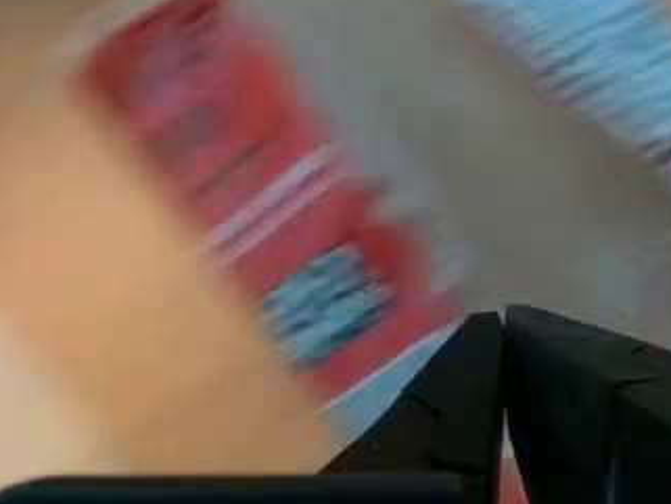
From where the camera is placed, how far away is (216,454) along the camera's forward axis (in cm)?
15.5

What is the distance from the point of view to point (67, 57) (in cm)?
15.1

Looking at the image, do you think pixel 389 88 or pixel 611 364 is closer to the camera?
pixel 611 364

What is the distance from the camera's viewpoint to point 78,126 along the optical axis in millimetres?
154

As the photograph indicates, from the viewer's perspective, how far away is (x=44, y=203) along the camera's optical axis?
15.7cm

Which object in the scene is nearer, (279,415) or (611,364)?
(611,364)

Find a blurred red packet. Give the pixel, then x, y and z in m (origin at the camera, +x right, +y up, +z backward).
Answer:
(264, 197), at (-0.014, 0.011, -0.146)

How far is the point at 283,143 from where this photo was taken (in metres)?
0.143

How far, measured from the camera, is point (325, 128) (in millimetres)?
141

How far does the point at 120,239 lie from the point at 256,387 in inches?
1.73

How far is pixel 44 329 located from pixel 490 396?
0.390ft

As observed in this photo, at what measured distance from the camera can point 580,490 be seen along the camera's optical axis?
0.065 m

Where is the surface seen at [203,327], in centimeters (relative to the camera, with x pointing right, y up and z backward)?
(-2.8, -1.6, -15.3)

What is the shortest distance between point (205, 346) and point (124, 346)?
1.8 cm

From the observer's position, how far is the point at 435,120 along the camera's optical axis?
136 mm

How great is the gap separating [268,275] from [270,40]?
0.160 ft

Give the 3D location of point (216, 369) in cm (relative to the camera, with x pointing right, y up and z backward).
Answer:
(-2.5, -2.5, -15.3)
